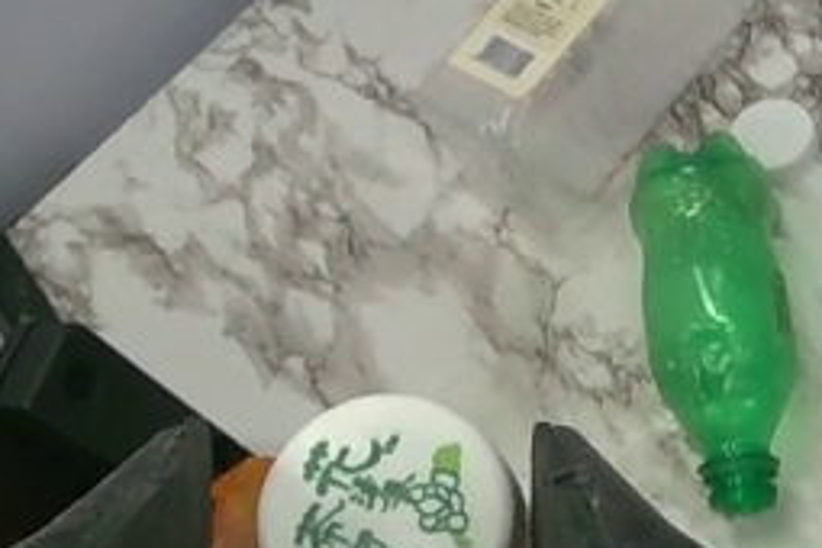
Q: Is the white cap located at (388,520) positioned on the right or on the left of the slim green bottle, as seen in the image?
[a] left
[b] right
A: a
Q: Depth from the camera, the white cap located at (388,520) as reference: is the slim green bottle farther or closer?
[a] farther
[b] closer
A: a
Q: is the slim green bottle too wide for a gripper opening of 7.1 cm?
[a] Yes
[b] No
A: b
